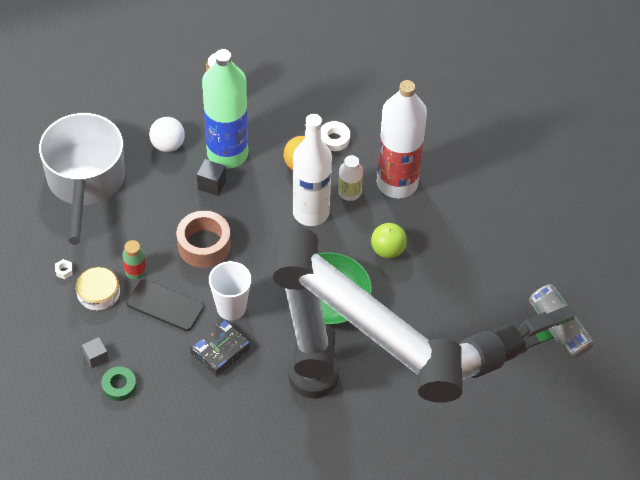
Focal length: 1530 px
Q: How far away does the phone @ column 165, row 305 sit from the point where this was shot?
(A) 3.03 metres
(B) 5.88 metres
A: (A)
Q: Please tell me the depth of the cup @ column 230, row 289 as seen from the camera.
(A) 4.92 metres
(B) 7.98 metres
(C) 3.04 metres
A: (C)
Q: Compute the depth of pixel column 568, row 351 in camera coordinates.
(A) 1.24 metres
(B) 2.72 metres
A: (B)
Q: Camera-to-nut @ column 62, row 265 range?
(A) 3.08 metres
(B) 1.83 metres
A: (A)
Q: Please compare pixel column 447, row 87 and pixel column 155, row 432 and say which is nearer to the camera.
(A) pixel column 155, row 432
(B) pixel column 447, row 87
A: (A)
